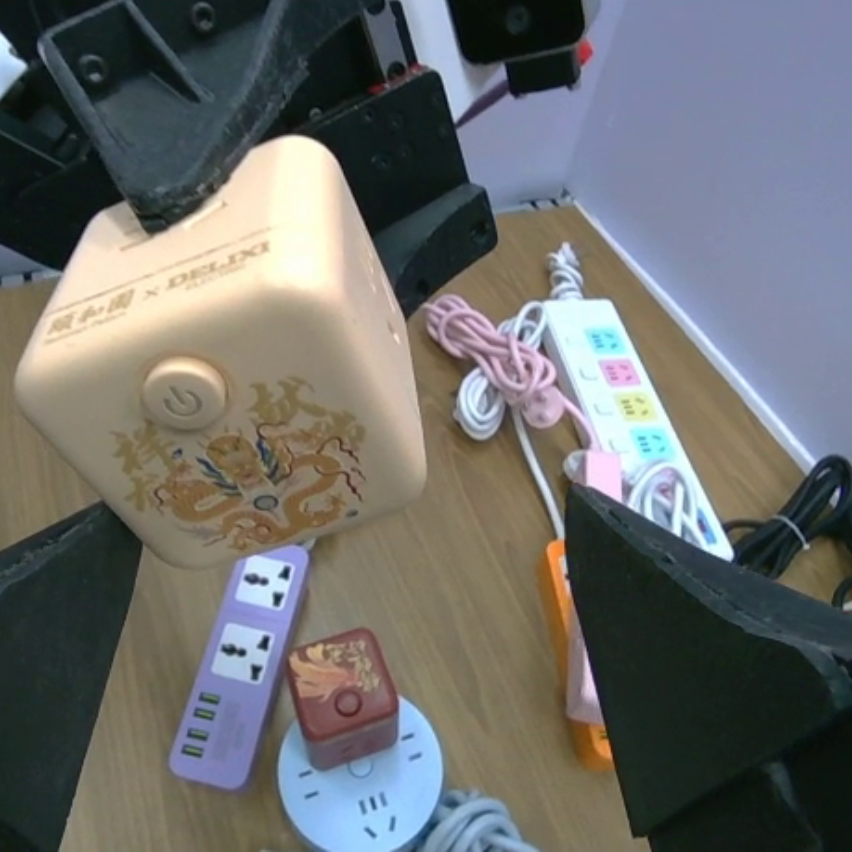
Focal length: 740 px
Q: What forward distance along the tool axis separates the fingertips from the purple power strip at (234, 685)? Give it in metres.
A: About 0.083 m, forward only.
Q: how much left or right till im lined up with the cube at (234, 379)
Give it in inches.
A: About 0.7 in left, I think.
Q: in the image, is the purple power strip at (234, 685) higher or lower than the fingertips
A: In the image, the purple power strip at (234, 685) appears lower than the fingertips.
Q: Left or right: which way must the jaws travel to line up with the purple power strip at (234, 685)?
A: The purple power strip at (234, 685)? left.
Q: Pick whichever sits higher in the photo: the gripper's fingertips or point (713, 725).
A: The gripper's fingertips are higher in the photo.
